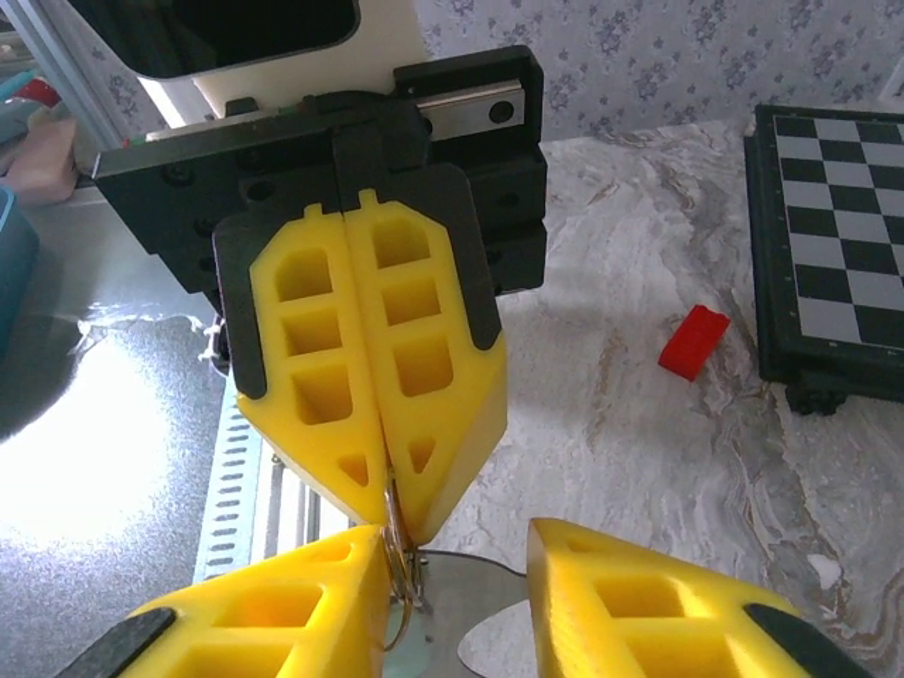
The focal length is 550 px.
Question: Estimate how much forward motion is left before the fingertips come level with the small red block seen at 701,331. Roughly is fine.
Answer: 14 inches

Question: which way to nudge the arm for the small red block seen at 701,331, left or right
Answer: right

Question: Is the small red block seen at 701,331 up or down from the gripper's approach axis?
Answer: down

